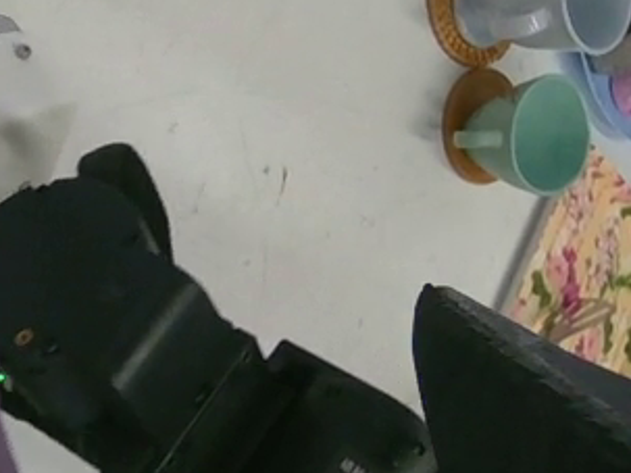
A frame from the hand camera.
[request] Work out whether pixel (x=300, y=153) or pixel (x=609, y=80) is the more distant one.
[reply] Pixel (x=609, y=80).
